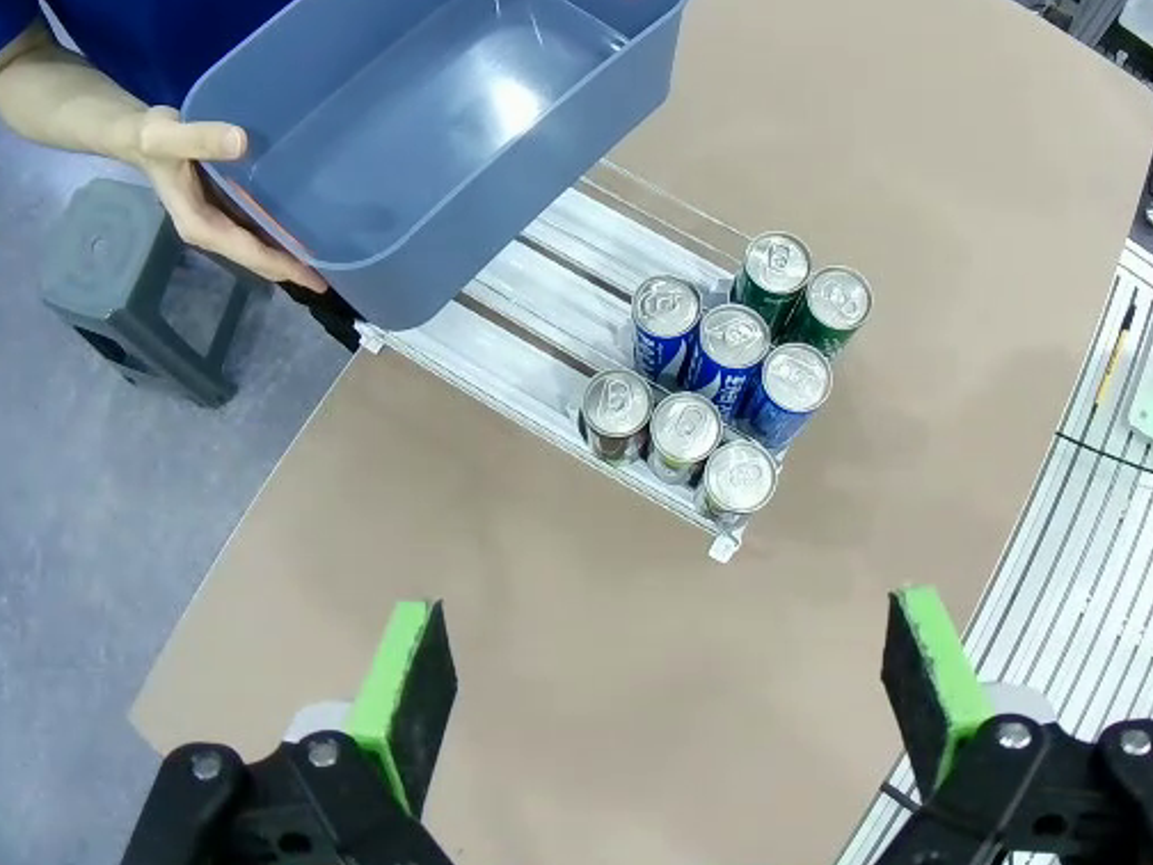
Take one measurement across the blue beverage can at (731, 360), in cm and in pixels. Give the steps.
True size ≈ 4.3 cm
Edges: (695, 343), (755, 372)
Apparent size = √((755 − 695)² + (372 − 343)²) = 67 px
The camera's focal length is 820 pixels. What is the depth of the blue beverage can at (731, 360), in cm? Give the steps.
Depth = focal length × true size ÷ apparent size = 820 × 4.3 ÷ 67 = 52.6 cm
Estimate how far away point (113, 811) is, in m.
1.314
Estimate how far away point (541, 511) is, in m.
0.677
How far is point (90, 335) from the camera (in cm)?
136.2
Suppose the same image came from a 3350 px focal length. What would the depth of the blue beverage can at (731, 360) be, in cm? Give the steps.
Depth = focal length × true size ÷ apparent size = 3350 × 4.3 ÷ 67 = 215.0 cm
